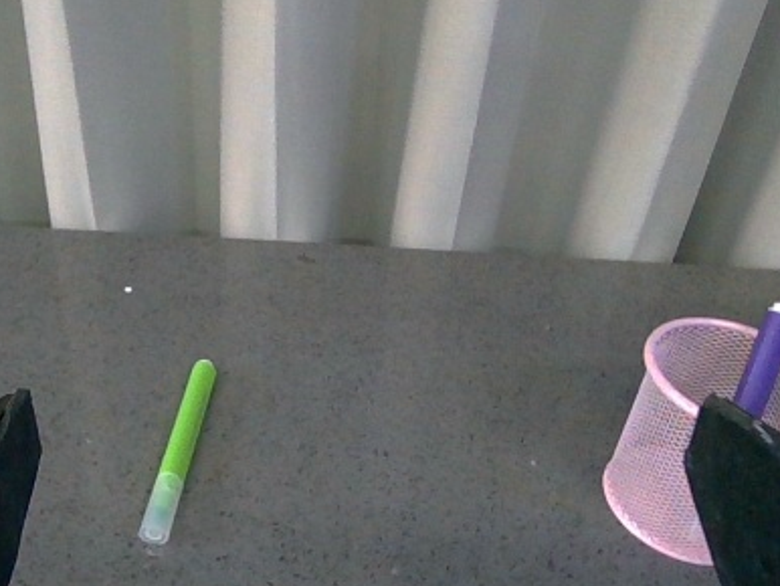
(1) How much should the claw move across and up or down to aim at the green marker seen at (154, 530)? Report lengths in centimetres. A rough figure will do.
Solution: left: 7 centimetres; down: 26 centimetres
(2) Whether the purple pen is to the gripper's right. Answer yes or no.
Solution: yes
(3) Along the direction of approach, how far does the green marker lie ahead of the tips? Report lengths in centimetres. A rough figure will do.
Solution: 21 centimetres
